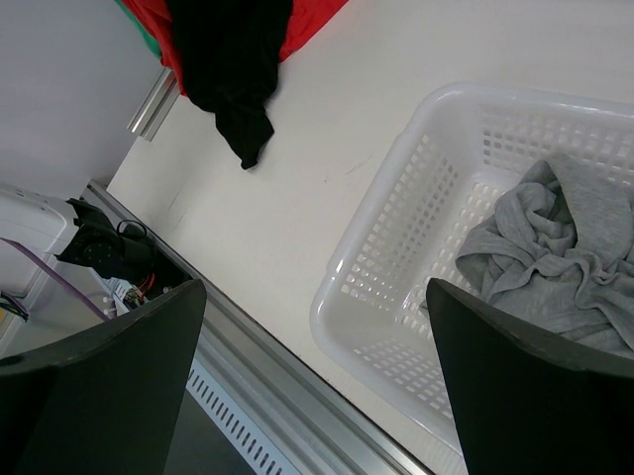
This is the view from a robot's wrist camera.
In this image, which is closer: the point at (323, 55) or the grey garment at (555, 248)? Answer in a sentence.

Depth-wise, of the point at (323, 55) and the grey garment at (555, 248), the nearer is the grey garment at (555, 248).

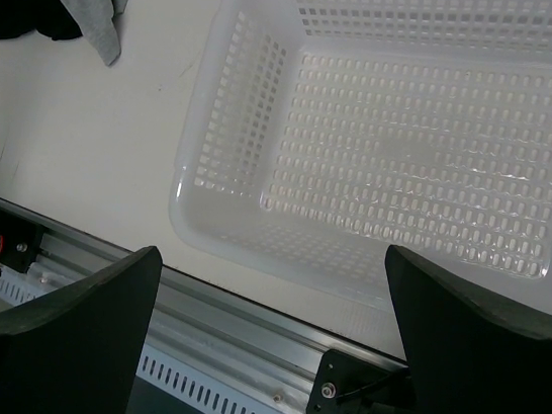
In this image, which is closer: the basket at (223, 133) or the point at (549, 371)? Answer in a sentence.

Depth-wise, of the basket at (223, 133) and the point at (549, 371), the nearer is the point at (549, 371).

